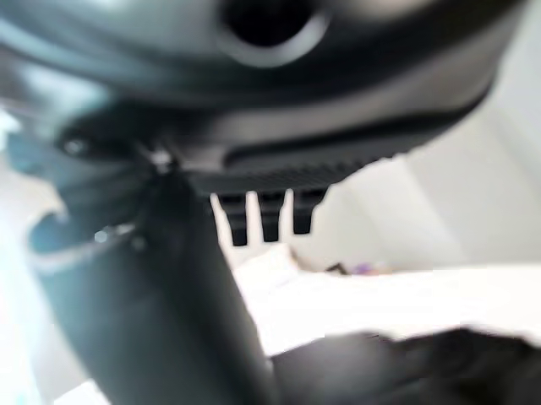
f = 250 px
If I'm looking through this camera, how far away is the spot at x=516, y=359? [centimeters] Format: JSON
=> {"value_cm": 14.9}
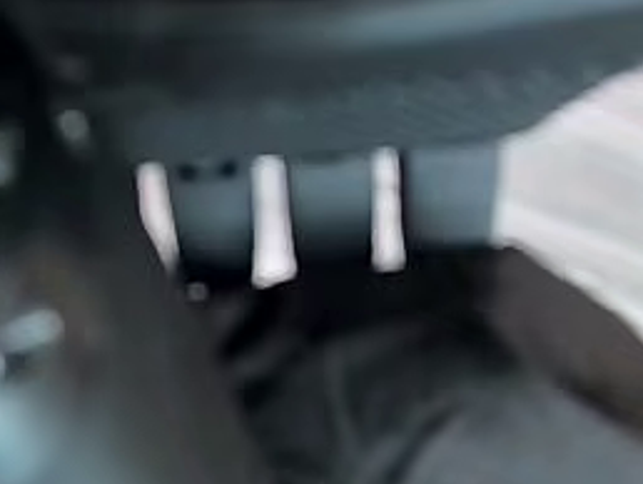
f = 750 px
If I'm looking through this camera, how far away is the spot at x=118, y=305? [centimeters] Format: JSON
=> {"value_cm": 6.5}
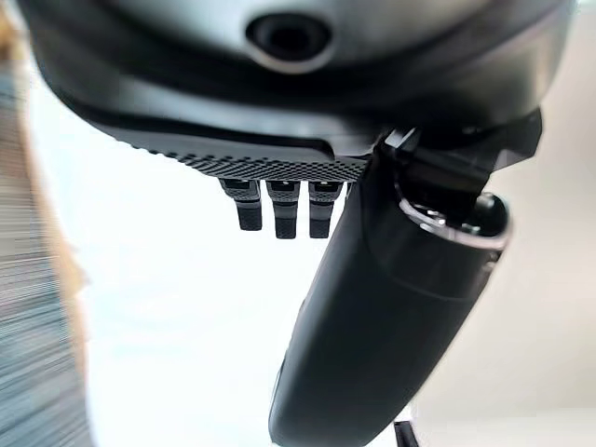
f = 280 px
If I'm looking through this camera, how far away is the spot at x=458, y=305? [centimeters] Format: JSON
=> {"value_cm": 6.3}
